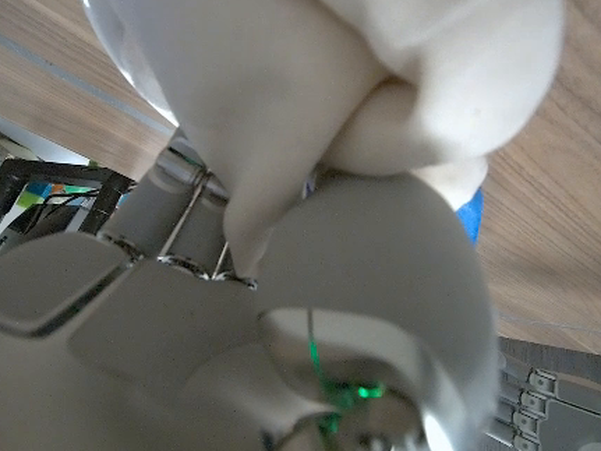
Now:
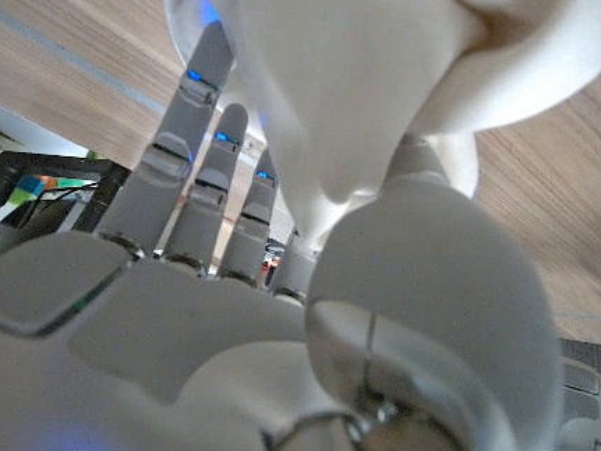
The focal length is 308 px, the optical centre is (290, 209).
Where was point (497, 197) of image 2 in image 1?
[506, 217]
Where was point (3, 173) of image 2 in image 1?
[6, 181]
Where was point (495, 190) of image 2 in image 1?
[504, 211]
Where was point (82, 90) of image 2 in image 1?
[75, 103]
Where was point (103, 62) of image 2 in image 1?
[92, 77]
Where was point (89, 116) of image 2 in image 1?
[85, 128]
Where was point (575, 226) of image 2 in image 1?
[592, 249]
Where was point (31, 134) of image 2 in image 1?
[35, 141]
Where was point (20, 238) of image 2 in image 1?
[24, 241]
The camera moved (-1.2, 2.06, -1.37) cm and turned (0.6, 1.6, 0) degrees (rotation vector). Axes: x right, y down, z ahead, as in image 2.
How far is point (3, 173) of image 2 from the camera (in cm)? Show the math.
Match in image 1: (6, 181)
Lens distortion: small
With the camera's turn undone = (6, 181) rotated by (-0.6, -1.6, 0) degrees = (-10, 184)
Shift in x = -10 - 3 = -13 px
Pixels from centre = -10 - 290 = -300 px
Depth = (focal length × move right - pixels from centre × move ahead) / shift = (308 × (-1.2) - (-300) × (-1.37)) / (-13) = (-369.6 - 411) / (-13) = -780.6 / (-13) = 60.0 cm
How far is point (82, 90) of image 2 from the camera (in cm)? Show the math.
Match in image 1: (75, 103)
Lens distortion: small, but non-square pixels can throw off triangulation
Estimated depth ≈ 34.5 cm
